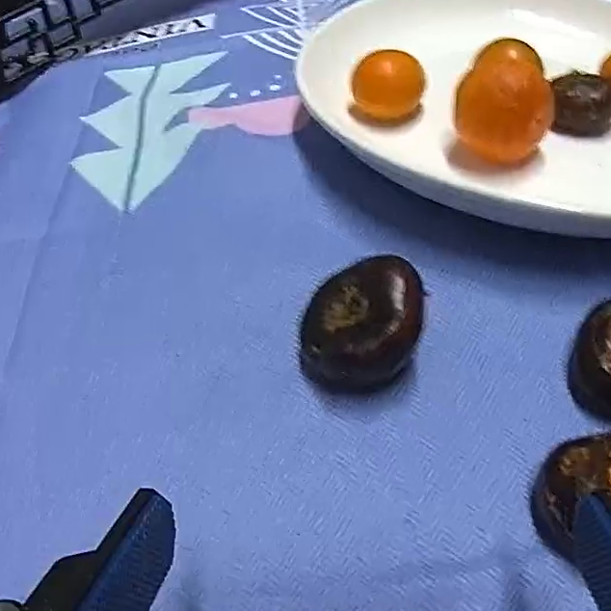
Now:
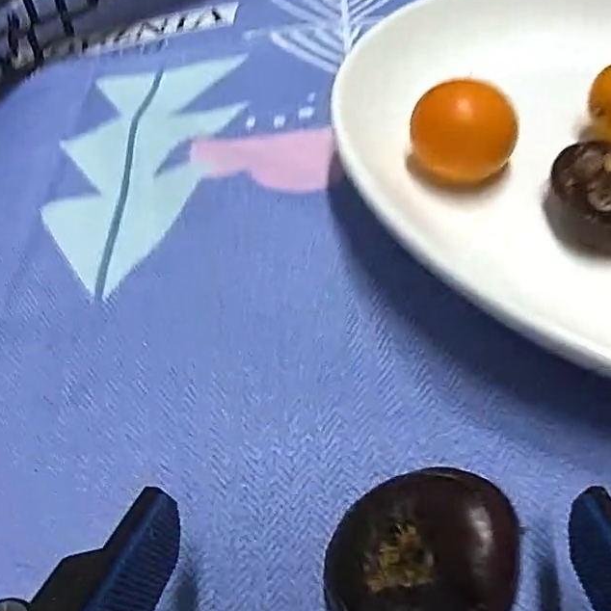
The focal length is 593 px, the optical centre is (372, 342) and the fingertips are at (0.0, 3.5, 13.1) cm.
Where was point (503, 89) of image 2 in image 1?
[416, 57]
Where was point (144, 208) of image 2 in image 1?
[156, 153]
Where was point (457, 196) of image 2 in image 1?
[385, 127]
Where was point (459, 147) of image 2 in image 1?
[385, 93]
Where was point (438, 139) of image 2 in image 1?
[370, 88]
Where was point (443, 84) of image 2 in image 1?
[374, 52]
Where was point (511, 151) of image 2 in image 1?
[422, 96]
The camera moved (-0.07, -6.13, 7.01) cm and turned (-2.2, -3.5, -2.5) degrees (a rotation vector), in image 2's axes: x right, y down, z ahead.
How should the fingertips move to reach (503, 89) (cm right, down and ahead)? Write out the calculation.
Same point in image 1: (416, 57)
Lens distortion: too large to triangulate
Depth by eye: about 23.6 cm
Right of the camera: about 5.7 cm
Down from the camera: about -11.0 cm
Offset = (right, down, depth) - fingertips = (5.7, -11.0, 23.6) - (0.0, 3.5, 13.1) = (5.7, -14.5, 10.5) cm
Between the fingers? no
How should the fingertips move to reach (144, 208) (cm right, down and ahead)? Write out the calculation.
Same point in image 1: (156, 153)
Lens distortion: too large to triangulate
Depth by eye: about 21.7 cm
Right of the camera: about -9.0 cm
Down from the camera: about -5.2 cm
Offset = (right, down, depth) - fingertips = (-9.0, -5.2, 21.7) - (0.0, 3.5, 13.1) = (-9.0, -8.7, 8.6) cm
Between the fingers? no
